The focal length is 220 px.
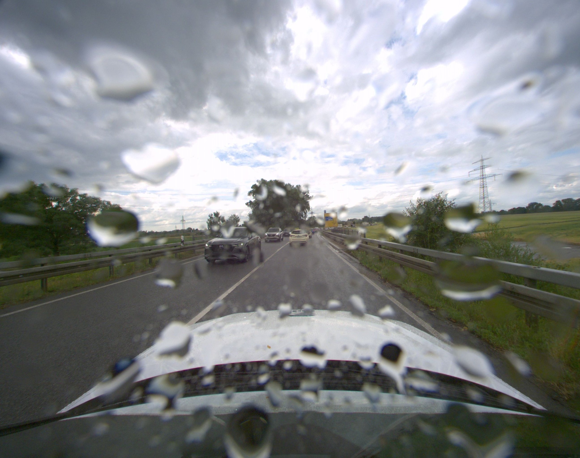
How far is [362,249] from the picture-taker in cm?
1055

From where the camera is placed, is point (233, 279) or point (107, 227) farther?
point (107, 227)

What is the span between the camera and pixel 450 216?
27.4 feet

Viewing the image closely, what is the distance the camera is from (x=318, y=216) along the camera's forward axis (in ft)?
228

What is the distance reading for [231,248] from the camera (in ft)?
34.4

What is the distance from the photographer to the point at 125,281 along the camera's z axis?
269 inches

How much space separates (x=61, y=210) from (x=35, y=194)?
3853 millimetres

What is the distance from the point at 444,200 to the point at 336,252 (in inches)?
251

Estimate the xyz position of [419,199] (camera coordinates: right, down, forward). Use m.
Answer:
(5.42, -1.20, 9.34)

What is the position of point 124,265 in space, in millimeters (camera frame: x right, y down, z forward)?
(-6680, 1487, 8567)

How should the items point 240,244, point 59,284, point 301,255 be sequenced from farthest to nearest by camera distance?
point 301,255 → point 240,244 → point 59,284

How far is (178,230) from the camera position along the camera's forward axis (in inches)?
476

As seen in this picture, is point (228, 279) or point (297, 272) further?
point (297, 272)

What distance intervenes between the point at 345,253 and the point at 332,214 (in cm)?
5688

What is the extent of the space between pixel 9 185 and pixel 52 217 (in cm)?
434

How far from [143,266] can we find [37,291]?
13.5 ft

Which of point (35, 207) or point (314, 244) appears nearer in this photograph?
point (314, 244)

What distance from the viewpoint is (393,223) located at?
10718 millimetres

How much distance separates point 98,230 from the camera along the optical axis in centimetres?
2634

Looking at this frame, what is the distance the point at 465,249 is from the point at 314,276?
583cm

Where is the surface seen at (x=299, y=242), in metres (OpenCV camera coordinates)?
(0.50, 1.23, 18.58)

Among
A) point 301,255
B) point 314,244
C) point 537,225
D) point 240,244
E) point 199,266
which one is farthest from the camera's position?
point 537,225

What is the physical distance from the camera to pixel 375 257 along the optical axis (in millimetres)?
9089
